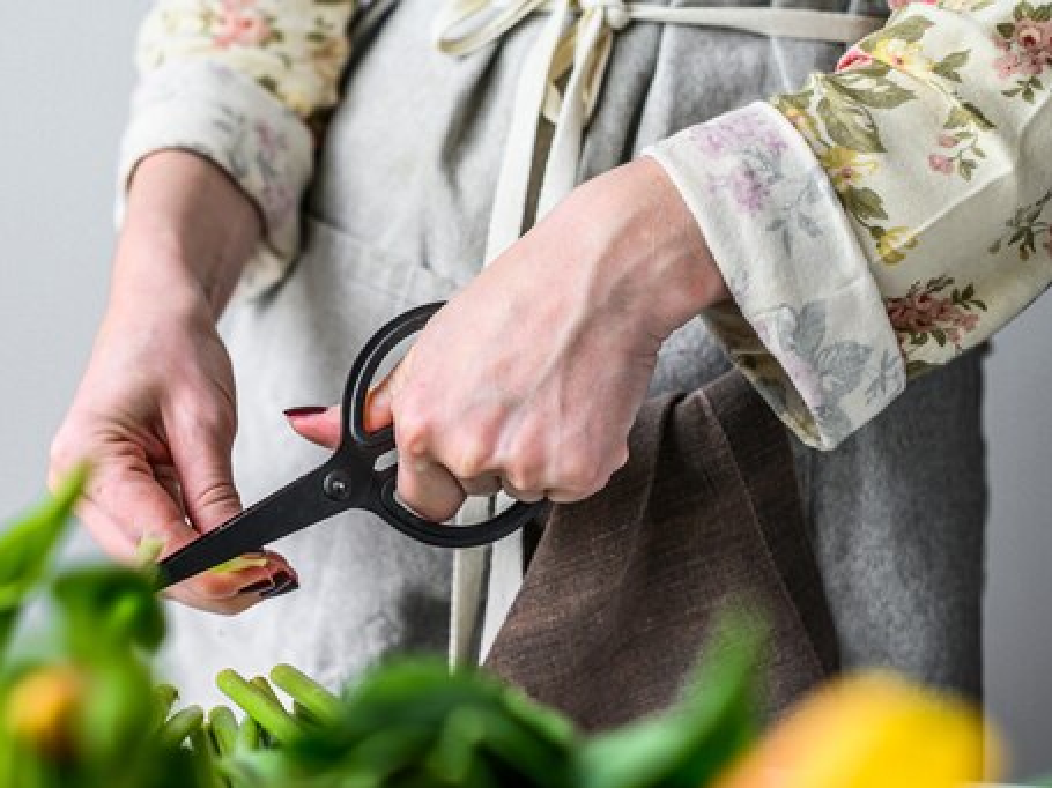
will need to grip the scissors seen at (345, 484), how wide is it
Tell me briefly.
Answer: Around 2.6 in across.
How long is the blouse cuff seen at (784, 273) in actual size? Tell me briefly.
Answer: Roughly 4.7 in.
